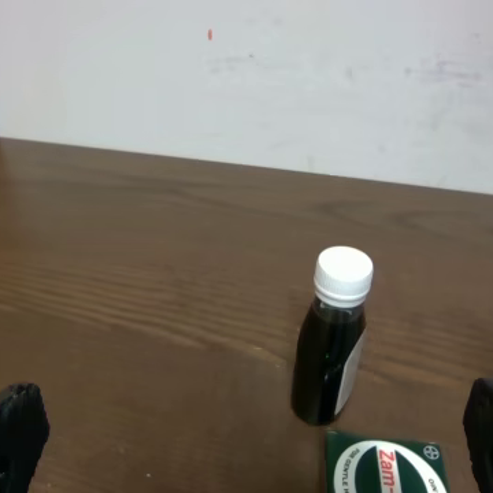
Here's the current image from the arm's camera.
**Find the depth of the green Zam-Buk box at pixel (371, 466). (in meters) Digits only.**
0.228

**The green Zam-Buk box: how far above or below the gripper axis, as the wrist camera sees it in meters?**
down by 0.129

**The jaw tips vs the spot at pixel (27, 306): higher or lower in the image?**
Lower

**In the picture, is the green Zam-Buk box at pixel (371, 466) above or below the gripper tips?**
Below

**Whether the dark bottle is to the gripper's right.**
Yes

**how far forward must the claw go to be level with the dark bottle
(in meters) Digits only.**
0.128

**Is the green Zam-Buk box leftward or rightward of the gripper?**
right

